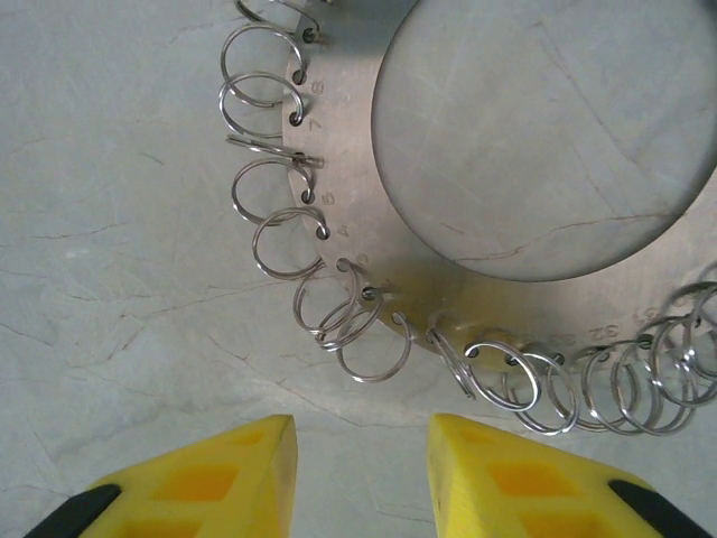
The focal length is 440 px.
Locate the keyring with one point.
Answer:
(347,202)

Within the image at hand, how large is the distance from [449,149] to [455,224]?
2.1cm

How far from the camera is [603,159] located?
114mm

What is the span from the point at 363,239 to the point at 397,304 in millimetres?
22

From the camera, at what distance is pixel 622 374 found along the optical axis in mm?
122

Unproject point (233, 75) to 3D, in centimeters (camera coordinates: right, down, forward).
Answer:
(-3.6, -5.9, 13.3)

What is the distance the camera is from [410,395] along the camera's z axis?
5.45 inches

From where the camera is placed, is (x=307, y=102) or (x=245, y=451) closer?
(x=245, y=451)

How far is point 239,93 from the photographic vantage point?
0.440ft

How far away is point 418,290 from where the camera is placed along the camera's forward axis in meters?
0.132

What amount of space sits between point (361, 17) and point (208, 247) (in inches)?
3.30

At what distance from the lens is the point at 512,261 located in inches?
4.88

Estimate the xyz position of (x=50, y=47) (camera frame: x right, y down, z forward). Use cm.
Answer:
(-10.2, -7.5, 14.7)

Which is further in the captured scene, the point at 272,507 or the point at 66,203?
the point at 66,203

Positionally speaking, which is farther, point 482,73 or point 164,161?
point 164,161

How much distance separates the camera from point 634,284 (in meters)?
0.117

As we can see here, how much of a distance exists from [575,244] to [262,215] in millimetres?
92

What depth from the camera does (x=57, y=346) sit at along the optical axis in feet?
0.558
